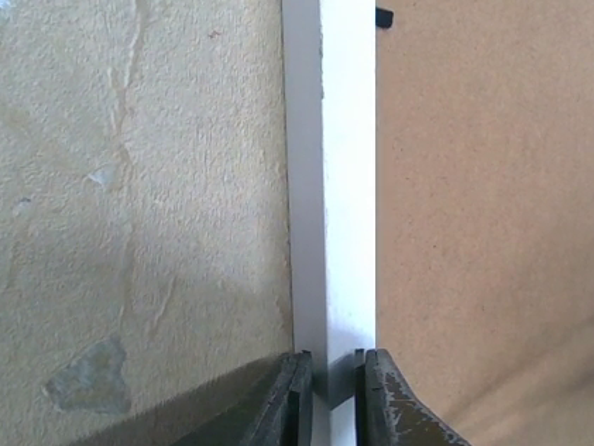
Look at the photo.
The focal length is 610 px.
How far does the camera sit from the surface at (116, 71), in cm? Roughly is fine. Digits only.

12

Find the depth of the surface at (241, 61). In cm, please. Roughly is fine. Digits only.

14

Say the depth of the surface at (199, 388). In cm, please. Roughly is fine. Digits only.

14

camera to the surface at (426, 188) distance pls
In cm, please. Roughly is fine. Digits only.

17

what depth is the surface at (167, 194) at
In cm, please. Roughly is fine. Digits only.

13

